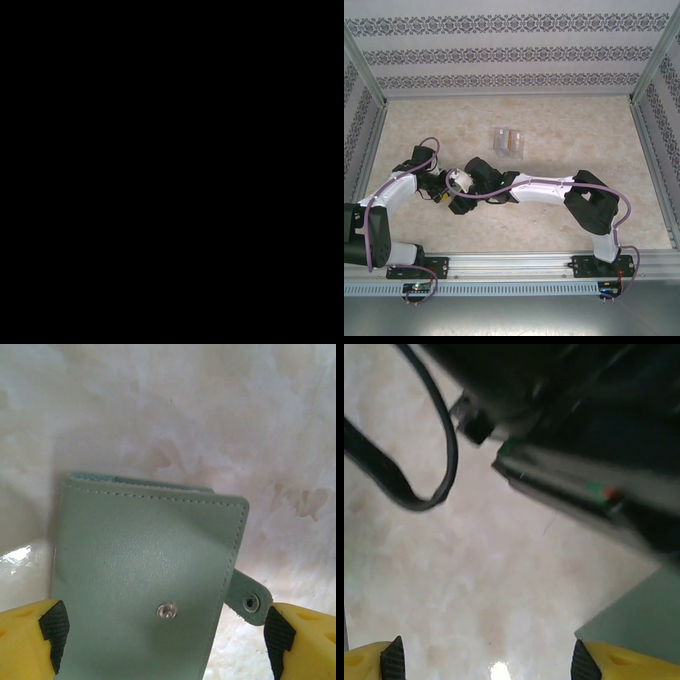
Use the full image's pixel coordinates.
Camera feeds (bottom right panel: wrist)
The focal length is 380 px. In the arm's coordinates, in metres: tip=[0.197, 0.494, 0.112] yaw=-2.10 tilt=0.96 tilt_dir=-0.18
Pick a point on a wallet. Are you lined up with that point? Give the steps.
Wallet: at (675, 626)
Spot straight below the gripper: (580, 673)
Error right in the picture ~ 0.044 m
Error up in the picture ~ 0.018 m
Picture right, in the arm's axes = (cos(yaw), sin(yaw)) = (cos(-2.10), sin(-2.10)) = (-0.505, -0.863)
Picture up, in the arm's axes = (-sin(yaw), cos(yaw)) = (0.863, -0.505)
Move = error right * picture right + error up * picture up = 0.044 * (-0.505, -0.863) + 0.018 * (0.863, -0.505) = (-0.007, -0.047) m
Target = tip + move = (0.197, 0.494) + (-0.007, -0.047) = (0.190, 0.447) m
Length of the move = sqrt((-0.007)**2 + (-0.047)**2) = 0.048 m
Lined up (within 0.02 m)? 0.048 >= 0.02, so no
